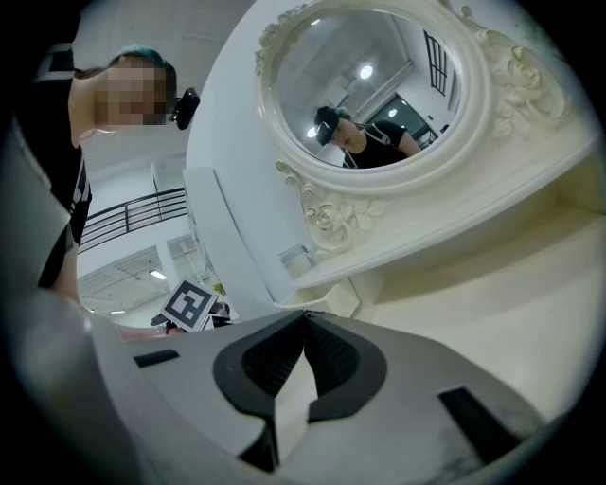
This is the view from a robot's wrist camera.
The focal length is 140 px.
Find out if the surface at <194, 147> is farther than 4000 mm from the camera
No
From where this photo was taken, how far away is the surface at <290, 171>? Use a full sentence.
The surface at <290, 171> is at a depth of 383 mm.
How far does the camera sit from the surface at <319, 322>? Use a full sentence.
The camera's distance to the surface at <319, 322> comes out to 87 mm.
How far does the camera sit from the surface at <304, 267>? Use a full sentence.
The camera sees the surface at <304, 267> at a depth of 433 mm.
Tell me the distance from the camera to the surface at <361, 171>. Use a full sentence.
The range from the camera to the surface at <361, 171> is 249 mm.
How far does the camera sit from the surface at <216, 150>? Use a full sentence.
The surface at <216, 150> has a depth from the camera of 890 mm.
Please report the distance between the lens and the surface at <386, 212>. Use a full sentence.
The image puts the surface at <386, 212> at a depth of 255 mm.
